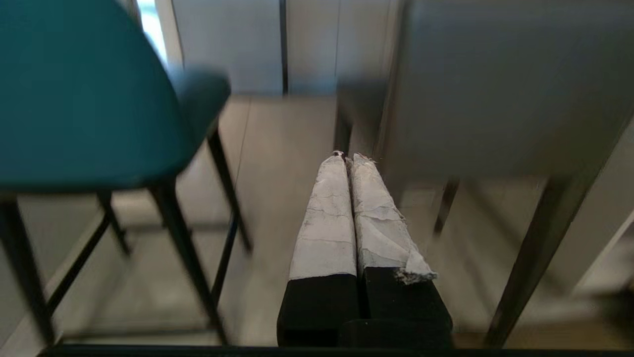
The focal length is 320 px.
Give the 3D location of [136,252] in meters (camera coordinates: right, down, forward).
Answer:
(-0.619, 0.247, 1.088)

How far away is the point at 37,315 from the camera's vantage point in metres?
0.656

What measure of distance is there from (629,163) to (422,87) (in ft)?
2.086

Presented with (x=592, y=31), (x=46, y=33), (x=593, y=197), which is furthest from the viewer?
(x=593, y=197)

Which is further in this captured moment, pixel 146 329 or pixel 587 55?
pixel 146 329

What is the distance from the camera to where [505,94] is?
44.4 centimetres

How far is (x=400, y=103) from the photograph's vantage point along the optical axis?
1.437 feet

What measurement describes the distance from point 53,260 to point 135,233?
0.794 feet

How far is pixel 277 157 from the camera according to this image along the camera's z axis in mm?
1642

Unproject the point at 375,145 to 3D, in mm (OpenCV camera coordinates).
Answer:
(94, -57, 516)

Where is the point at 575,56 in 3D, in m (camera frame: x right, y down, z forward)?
(0.345, -0.166, 0.423)

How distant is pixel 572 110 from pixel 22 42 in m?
0.692

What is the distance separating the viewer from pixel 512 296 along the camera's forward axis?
0.732 metres

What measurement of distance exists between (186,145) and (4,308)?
0.794 meters

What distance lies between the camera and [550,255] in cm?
64.5

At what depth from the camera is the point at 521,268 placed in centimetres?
69.4

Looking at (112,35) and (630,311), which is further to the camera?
(630,311)

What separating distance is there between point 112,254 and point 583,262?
1.422 m

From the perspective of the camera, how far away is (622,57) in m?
0.429

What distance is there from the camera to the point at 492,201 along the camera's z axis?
1.221 metres

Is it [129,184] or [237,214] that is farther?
[237,214]

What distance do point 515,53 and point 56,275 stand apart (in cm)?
131.9

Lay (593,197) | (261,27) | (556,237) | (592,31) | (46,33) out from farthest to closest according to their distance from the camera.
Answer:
(261,27)
(593,197)
(556,237)
(592,31)
(46,33)
